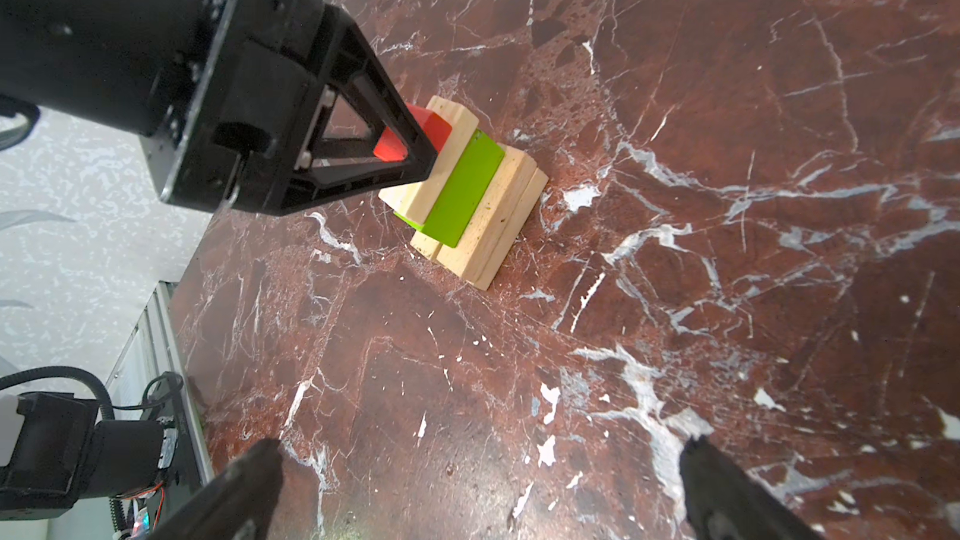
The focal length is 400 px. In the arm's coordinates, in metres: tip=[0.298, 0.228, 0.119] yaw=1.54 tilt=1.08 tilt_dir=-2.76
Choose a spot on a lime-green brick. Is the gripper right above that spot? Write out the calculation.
Lime-green brick: pixel (463, 197)
Where the gripper would land: (626, 452)
Error right in the image: about -0.054 m
Error up in the image: about 0.117 m
Image right, in the arm's axes = (cos(yaw), sin(yaw)) = (cos(1.54), sin(1.54)) = (0.031, 1.000)
Image up, in the arm's axes = (-sin(yaw), cos(yaw)) = (-1.000, 0.031)
Move = error right * image right + error up * image up = -0.054 * (0.031, 1.000) + 0.117 * (-1.000, 0.031) = (-0.119, -0.050) m
New position = tip + move = (0.298, 0.228) + (-0.119, -0.050) = (0.179, 0.178) m
Length of the move = sqrt((-0.119)^2 + (-0.050)^2) = 0.129 m
Lined up (within 0.02 m)? 0.129 >= 0.02, so no
